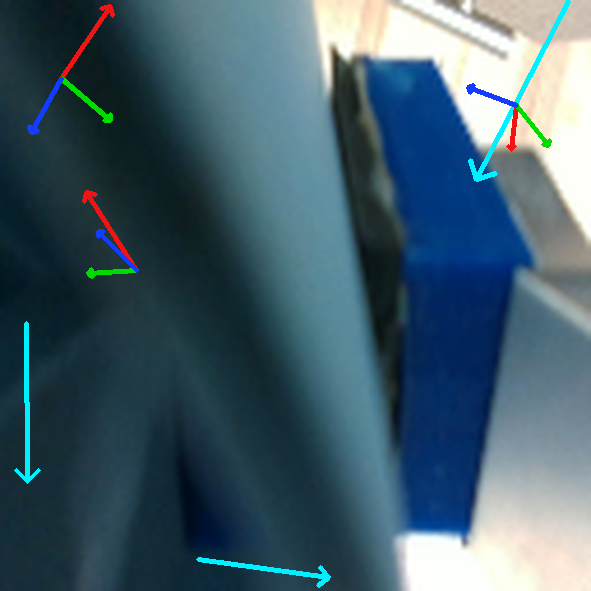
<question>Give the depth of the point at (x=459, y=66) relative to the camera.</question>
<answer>66.4 cm</answer>
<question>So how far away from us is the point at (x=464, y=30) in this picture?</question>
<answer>65.5 cm</answer>
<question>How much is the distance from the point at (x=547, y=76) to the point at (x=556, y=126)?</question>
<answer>4.8 cm</answer>
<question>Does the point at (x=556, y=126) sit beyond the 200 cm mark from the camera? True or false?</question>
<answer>false</answer>
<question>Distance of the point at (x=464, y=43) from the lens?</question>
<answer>66.5 cm</answer>
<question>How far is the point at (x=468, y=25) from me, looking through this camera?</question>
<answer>65.3 cm</answer>
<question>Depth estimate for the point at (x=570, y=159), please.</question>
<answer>71.4 cm</answer>
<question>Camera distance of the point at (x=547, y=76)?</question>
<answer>69.2 cm</answer>
